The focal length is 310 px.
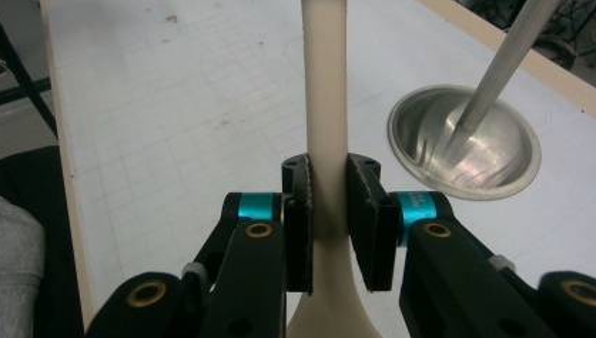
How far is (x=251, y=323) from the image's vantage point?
0.045 meters

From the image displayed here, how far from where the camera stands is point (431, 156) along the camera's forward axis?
0.978 ft

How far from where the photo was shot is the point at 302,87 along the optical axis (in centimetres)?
36.6

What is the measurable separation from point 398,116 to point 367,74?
0.248 ft

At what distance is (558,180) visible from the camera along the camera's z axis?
11.09 inches

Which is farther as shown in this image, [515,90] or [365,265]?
[515,90]

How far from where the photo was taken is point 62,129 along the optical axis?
347mm

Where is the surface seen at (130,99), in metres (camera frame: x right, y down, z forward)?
(-0.200, -0.084, 0.368)

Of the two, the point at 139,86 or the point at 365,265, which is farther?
the point at 139,86

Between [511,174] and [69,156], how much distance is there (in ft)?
1.437

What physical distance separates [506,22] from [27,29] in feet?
7.926

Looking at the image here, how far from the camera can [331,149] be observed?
0.321 feet

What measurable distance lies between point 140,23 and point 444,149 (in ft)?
1.492

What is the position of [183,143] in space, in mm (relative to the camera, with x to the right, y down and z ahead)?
(-121, -27, 327)

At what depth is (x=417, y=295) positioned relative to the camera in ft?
0.222

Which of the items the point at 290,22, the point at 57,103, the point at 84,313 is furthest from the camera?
the point at 290,22

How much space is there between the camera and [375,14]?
44.3 centimetres
